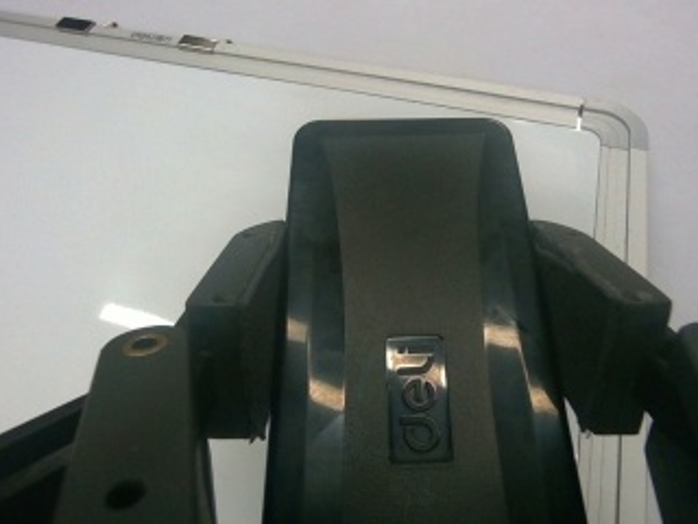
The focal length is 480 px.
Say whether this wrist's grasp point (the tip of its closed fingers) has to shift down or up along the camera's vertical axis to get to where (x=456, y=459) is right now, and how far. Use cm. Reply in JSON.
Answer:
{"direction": "down", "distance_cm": 2.2}

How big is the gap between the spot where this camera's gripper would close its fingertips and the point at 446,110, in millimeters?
117

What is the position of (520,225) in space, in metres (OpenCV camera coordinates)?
(0.033, -0.007, 0.088)

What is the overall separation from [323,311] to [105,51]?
22.6 cm

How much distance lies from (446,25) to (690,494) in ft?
0.799

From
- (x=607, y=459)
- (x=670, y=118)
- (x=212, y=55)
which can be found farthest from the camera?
(x=212, y=55)

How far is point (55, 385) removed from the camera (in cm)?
15.4

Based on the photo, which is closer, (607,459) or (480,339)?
(480,339)

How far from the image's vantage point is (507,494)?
0.066 meters

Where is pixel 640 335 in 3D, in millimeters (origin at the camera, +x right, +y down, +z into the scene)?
(43, 11, 67)

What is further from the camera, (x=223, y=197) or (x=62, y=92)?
(x=62, y=92)

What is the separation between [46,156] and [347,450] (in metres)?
0.203

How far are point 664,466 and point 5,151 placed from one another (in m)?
0.255

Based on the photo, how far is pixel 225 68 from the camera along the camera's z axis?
0.223m

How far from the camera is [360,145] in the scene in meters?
0.100

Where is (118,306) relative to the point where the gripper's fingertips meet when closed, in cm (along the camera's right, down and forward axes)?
(-9.3, 0.9, 5.5)

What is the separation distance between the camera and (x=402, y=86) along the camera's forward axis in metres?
0.208

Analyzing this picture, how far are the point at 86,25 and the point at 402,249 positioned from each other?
25.2cm

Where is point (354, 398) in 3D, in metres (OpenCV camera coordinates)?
(0.001, 0.021, 0.074)

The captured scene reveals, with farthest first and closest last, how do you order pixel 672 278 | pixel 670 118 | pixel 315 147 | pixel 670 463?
pixel 670 118 → pixel 672 278 → pixel 315 147 → pixel 670 463

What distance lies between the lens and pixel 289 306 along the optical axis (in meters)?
0.085

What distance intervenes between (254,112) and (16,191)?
0.333 feet

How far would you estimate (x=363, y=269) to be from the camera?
0.279 ft

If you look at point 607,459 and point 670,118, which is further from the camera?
point 670,118

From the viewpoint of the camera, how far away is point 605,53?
0.742 feet

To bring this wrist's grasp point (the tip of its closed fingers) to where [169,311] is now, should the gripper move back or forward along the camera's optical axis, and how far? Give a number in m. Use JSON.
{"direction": "forward", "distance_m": 0.052}

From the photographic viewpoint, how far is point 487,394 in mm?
73
